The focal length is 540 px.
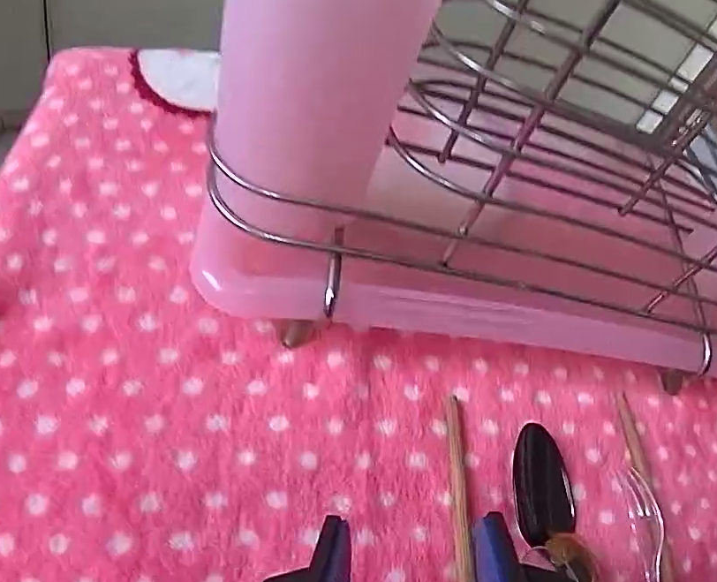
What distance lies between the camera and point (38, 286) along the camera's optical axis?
0.640ft

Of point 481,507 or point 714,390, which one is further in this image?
point 714,390

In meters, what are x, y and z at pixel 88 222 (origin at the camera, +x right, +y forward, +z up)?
(-0.116, 0.215, 0.034)

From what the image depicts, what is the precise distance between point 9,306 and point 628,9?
103.9 cm

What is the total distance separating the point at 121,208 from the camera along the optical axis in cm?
22.3

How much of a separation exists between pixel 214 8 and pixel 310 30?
80.7 centimetres

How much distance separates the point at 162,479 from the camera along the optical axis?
16.6cm

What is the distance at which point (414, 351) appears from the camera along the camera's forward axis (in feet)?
0.721

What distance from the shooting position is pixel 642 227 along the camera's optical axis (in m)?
0.245

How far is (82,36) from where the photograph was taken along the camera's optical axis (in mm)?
764

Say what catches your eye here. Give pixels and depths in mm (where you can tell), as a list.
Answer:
- black spoon (541, 485): 183 mm
- wire rack (599, 87)
- pink dotted cloth (113, 432): 171 mm
- pink cup (325, 34): 123 mm
- clear plastic fork (647, 538)

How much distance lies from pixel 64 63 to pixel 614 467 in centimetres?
35.9

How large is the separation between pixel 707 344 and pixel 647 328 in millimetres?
37

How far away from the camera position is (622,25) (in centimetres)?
85.9

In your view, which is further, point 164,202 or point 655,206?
point 655,206

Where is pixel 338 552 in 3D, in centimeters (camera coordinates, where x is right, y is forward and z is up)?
(-0.5, 10.0, -5.2)

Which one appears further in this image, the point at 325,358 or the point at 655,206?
the point at 655,206

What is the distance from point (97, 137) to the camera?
24.0 cm
